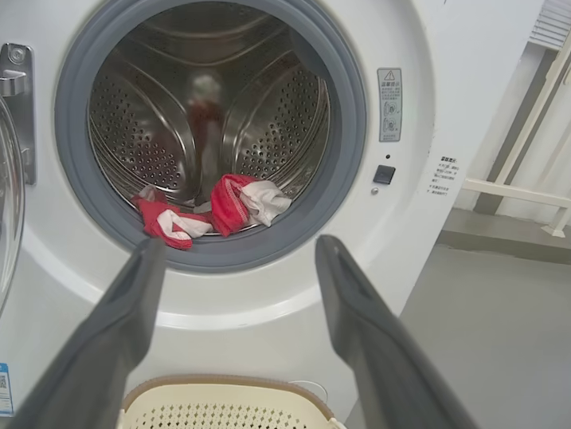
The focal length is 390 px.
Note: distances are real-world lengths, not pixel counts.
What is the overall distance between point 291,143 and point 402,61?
1.293ft

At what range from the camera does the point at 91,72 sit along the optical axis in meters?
0.37

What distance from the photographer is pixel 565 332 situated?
1228mm

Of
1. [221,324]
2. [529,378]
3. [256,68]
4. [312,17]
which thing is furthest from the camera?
[529,378]

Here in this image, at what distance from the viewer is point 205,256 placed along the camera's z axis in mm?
495

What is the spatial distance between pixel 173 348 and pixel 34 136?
1.069 feet

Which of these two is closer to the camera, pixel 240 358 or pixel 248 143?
pixel 240 358

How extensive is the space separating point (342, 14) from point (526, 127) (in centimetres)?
148.2

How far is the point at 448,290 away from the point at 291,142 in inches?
32.05

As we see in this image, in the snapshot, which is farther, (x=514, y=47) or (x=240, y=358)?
(x=240, y=358)

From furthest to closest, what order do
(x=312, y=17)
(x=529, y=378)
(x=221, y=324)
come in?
(x=529, y=378), (x=221, y=324), (x=312, y=17)

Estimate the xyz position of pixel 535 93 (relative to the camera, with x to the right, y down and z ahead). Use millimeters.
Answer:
(964, -467, 1581)

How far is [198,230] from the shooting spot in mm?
542

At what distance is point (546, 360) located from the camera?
108.8 cm

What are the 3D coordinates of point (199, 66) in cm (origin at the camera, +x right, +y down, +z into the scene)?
(-16.6, -28.7, 73.4)

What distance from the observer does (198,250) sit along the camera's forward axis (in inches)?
19.92

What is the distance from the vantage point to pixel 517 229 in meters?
1.69

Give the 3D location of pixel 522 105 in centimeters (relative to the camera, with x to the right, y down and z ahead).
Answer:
(93.7, -43.1, 161.9)

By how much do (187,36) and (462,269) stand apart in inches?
48.32

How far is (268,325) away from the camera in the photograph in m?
0.54

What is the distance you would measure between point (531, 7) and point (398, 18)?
140 mm

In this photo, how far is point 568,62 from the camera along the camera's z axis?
148.9cm

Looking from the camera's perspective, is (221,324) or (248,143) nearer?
(221,324)
